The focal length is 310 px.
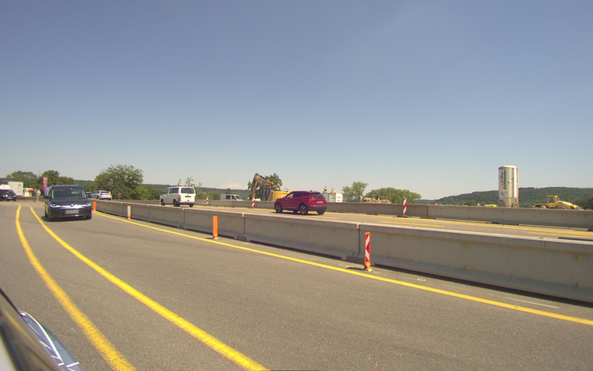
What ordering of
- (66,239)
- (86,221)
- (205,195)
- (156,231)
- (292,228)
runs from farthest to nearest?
(205,195) → (86,221) → (156,231) → (66,239) → (292,228)

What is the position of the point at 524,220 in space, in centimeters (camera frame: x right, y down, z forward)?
(1078, 164, 1425)

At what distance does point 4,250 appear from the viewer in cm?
786

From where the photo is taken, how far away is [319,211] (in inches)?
737

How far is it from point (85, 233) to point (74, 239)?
1588mm

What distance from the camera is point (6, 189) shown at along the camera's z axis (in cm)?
5957

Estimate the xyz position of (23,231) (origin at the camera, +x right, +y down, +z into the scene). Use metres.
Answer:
(-10.07, 1.72, 11.58)

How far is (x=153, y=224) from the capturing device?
45.9 ft

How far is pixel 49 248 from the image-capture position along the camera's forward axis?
8136 millimetres

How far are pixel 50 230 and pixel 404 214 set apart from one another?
58.3 ft

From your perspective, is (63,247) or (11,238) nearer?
(63,247)

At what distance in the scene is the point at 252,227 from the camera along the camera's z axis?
8.92 meters

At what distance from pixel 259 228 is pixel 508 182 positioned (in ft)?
183

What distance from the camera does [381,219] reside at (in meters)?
17.9

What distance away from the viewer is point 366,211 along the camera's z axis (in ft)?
70.3

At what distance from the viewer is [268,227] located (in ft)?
27.4

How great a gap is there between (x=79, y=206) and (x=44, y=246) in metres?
9.83

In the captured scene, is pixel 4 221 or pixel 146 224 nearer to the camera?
pixel 146 224

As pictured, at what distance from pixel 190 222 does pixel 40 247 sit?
175 inches

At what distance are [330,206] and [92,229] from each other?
12367 mm

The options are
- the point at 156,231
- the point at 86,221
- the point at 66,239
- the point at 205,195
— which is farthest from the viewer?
the point at 205,195

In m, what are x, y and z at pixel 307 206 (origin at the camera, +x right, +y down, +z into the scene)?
(0.99, 1.38, 19.37)

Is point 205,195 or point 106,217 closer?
point 106,217
